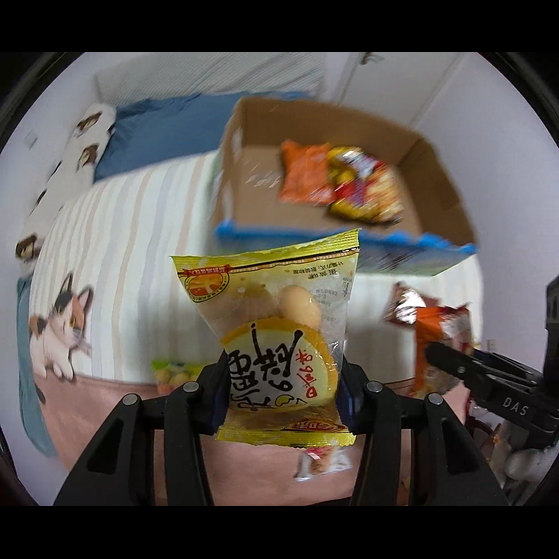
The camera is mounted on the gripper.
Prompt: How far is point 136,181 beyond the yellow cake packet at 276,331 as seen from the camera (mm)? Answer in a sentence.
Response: Depth difference is 207 mm.

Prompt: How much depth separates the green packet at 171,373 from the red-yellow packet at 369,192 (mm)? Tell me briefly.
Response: 57 mm, approximately.

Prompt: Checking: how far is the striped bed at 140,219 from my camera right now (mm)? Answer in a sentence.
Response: Its depth is about 285 mm.

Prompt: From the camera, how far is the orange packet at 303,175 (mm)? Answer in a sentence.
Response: That's 304 mm.

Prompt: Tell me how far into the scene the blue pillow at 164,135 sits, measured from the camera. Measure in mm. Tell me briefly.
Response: 655 mm, roughly.

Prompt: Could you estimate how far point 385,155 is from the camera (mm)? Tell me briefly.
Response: Estimated at 332 mm.

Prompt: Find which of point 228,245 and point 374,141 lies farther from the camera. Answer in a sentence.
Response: Point 374,141 is deeper.

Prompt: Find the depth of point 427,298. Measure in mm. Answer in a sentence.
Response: Its depth is about 345 mm.

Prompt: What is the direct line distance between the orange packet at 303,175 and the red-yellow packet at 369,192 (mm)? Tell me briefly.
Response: About 114 mm.

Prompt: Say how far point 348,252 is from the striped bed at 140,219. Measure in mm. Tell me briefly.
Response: About 350 mm.

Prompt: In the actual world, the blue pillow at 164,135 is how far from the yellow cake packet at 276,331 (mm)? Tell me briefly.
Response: roughly 1069 mm

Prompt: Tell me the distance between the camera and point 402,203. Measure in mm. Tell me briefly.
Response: 365 mm or so.

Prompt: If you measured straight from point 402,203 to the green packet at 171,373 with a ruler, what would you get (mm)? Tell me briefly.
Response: Around 514 mm.

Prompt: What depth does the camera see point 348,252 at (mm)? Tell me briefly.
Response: Around 86 mm.

